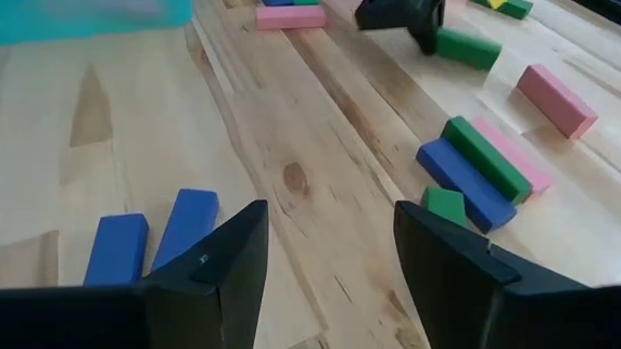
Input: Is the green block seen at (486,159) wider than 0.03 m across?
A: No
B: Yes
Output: A
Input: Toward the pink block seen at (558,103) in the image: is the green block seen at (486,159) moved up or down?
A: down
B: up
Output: B
